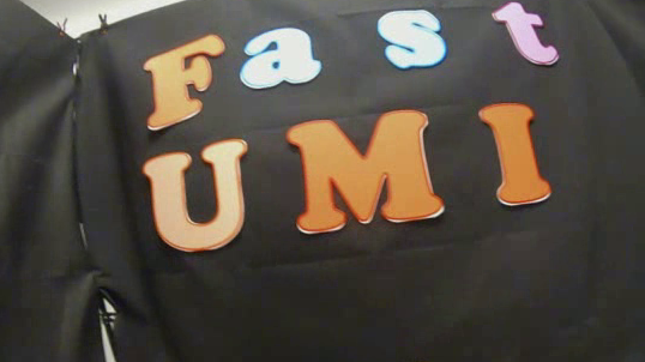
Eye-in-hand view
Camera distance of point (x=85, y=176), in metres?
About 1.196m.
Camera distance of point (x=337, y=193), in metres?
About 1.027m.
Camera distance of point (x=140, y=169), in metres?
About 1.168m.
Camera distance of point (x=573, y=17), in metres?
About 1.167m.
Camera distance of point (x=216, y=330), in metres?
About 1.024m.
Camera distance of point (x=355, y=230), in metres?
About 1.002m.
